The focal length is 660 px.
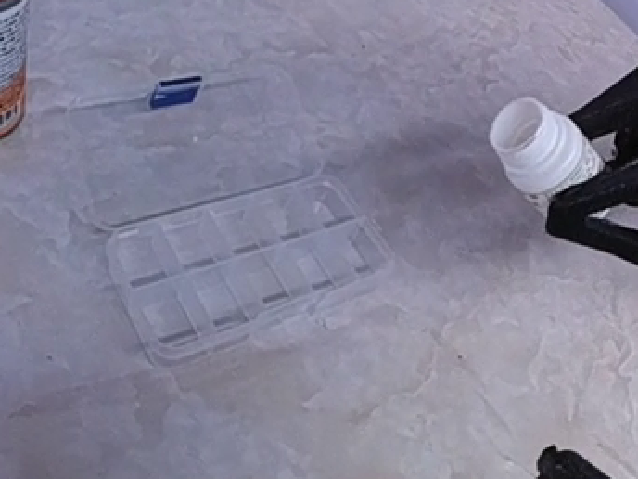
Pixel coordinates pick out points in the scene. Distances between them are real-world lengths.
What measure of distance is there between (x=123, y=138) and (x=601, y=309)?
298 mm

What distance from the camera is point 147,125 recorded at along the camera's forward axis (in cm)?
34.6

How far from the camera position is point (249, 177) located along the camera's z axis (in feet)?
1.141

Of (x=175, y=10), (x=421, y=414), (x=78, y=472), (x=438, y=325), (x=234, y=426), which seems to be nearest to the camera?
(x=78, y=472)

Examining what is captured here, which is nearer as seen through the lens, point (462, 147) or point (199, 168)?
point (199, 168)

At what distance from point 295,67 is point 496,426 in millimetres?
254

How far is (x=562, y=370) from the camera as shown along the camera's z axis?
13.34 inches

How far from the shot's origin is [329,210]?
0.351 metres

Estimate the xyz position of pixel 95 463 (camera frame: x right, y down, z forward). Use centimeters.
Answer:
(-8.4, 8.8, 23.4)

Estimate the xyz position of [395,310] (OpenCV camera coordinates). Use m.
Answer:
(0.039, 0.036, 0.327)

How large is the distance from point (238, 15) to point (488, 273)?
9.52 inches

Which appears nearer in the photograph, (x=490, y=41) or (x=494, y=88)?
(x=494, y=88)

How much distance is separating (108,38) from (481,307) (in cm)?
27.3

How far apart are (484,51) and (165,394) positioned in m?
0.390

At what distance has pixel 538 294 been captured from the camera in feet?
1.205

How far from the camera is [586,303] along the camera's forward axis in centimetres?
37.6

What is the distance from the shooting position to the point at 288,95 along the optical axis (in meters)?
0.400

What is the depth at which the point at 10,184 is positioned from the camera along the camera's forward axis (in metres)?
0.294

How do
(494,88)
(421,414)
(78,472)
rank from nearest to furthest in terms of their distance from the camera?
(78,472)
(421,414)
(494,88)

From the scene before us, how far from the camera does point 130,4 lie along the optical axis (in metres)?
0.406

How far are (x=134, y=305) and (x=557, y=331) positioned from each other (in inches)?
9.05

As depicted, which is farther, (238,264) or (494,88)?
(494,88)

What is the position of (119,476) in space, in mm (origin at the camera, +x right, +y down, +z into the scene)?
(-75, 93, 235)
